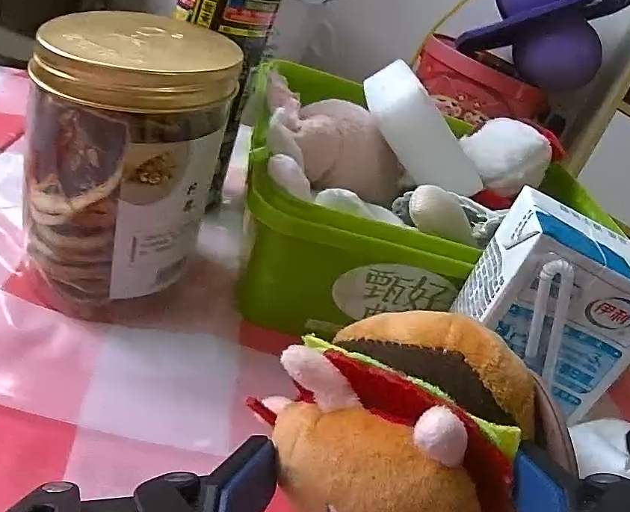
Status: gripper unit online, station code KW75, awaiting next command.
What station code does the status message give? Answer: KW75
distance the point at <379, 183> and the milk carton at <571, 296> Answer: Approximately 12.5 cm.
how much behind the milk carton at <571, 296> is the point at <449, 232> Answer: The point at <449, 232> sits 5.5 cm further back.
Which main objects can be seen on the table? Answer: A plush burger, a jar with a lid, a bin of soft toys and a drink carton are in view.
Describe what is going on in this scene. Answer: A gripper is reaching toward a plush burger on a table with a checked covering. Behind it are a jar with a metallic lid, a plastic bin filled with soft toys, and a drink carton with a straw attached.
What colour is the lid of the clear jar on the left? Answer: Gold
